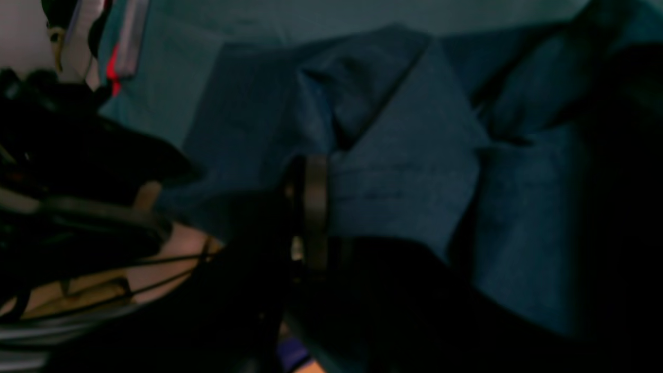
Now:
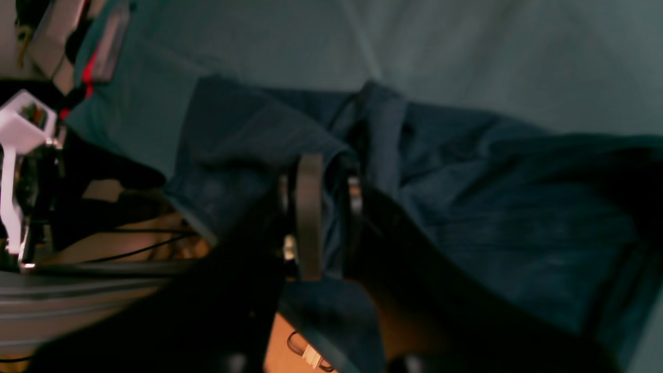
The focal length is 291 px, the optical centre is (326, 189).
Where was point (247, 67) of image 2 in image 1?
[294, 24]
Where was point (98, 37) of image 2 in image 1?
[119, 24]
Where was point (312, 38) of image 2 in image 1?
out of view
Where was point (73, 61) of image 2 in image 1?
[96, 55]
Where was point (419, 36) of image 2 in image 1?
out of view
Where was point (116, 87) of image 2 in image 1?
[140, 80]
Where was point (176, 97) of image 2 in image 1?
[202, 83]
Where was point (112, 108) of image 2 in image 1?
[136, 106]
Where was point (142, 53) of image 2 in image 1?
[163, 34]
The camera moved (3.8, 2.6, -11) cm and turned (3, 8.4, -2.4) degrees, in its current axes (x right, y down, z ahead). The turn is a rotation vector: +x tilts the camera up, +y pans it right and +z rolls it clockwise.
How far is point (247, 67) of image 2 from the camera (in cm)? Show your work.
Match in image 1: (294, 24)
Lens distortion: small
Without the rotation = (294, 24) rotated by (-3, -8.4, 2.4) degrees = (258, 38)
Parallax in y = 38 - 67 = -29 px
Pixels from centre = 38 - 189 = -151 px
Depth = (focal length * move down - pixels from centre * move ahead) / parallax = (291 * 2.6 - (-151) * (-11)) / (-29) = (756.6 - 1661) / (-29) = -904.4 / (-29) = 31.2 cm
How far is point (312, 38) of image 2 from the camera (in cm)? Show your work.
Match in image 1: out of view, so can't triangulate
Estimated depth ~ 28.0 cm
